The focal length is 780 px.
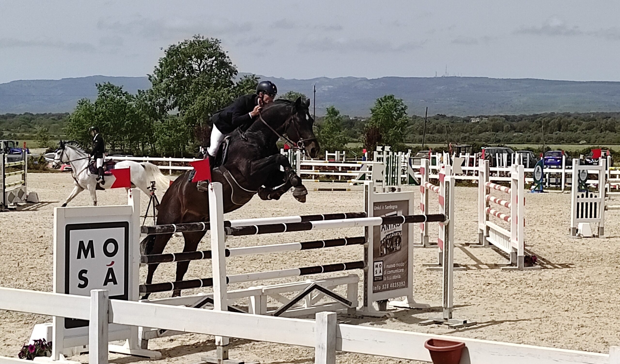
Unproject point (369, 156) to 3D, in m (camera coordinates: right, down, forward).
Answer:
(3.36, -1.42, 43.56)

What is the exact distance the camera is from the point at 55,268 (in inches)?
179

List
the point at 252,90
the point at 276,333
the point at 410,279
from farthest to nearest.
the point at 252,90 → the point at 410,279 → the point at 276,333

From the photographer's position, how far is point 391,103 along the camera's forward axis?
3049 inches

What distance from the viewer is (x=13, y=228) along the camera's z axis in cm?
1243

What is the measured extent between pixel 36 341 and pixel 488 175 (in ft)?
25.7

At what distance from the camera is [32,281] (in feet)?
26.5

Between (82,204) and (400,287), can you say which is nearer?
(400,287)

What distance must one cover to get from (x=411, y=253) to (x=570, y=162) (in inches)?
889

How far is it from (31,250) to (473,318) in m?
6.16

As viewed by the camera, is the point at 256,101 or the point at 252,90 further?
the point at 252,90

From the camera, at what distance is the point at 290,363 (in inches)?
200

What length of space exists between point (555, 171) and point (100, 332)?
68.5 ft

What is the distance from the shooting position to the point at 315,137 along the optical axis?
7426 millimetres

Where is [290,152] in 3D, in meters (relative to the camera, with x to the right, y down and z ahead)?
(-0.61, -0.96, 25.16)

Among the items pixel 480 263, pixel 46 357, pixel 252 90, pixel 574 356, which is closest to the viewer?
pixel 574 356

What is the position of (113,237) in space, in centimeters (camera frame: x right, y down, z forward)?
(-122, 34, 482)

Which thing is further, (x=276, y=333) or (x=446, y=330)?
(x=446, y=330)

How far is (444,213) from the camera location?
259 inches

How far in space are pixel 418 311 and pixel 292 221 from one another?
1527mm

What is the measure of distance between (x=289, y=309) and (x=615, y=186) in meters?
19.2

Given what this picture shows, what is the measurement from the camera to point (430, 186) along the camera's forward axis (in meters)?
10.2

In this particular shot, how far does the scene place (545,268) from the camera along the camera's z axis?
927cm
